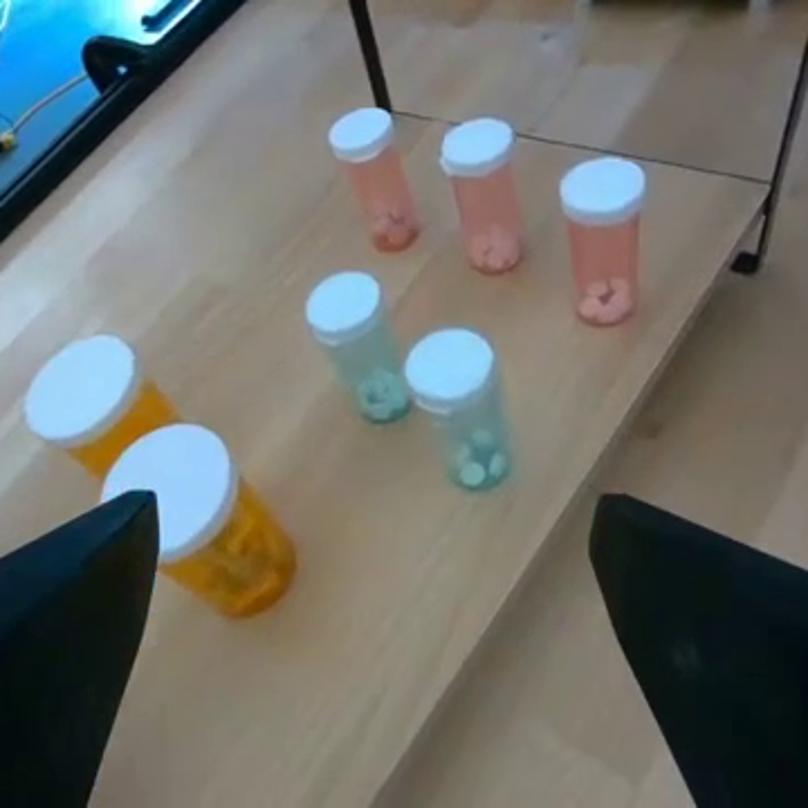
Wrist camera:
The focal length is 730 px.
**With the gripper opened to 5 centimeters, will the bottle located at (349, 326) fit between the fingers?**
Yes.

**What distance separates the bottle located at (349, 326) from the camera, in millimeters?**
Approximately 241 millimeters.

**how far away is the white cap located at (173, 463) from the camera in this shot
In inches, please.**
It's 8.8 inches away.

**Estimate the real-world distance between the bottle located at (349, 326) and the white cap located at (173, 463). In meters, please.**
Just about 0.072 meters.

